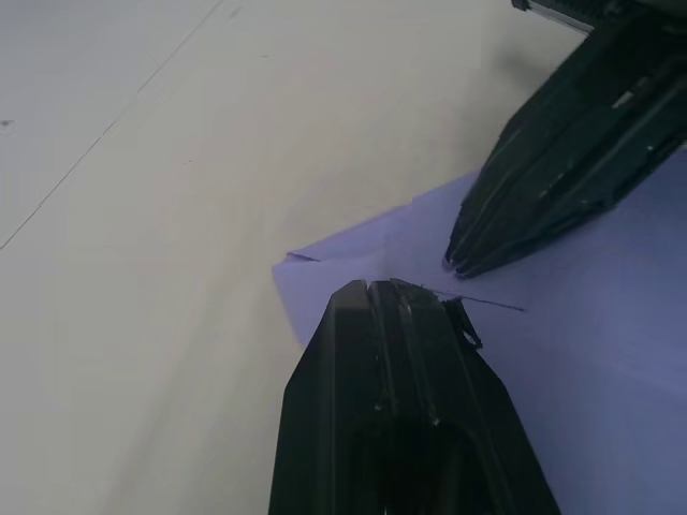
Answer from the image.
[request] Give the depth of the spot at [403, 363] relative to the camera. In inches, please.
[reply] Its depth is about 2.4 inches.
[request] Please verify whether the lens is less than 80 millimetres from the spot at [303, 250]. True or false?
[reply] false
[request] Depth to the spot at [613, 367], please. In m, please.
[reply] 0.084 metres from the camera.
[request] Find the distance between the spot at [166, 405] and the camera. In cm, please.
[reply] 11.0 centimetres from the camera.
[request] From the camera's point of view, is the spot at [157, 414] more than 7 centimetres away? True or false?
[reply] true
